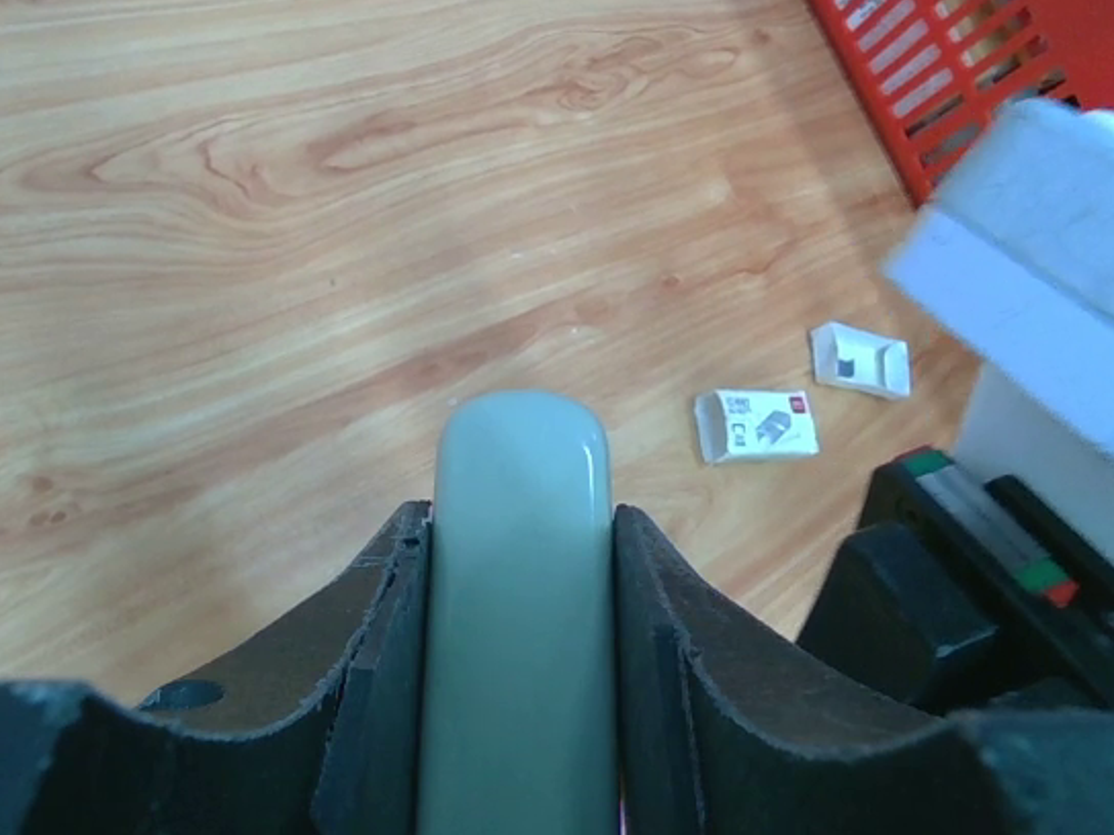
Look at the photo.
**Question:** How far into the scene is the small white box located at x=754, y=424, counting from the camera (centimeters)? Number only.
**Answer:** 39.7

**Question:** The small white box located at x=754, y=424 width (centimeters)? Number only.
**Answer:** 3.1

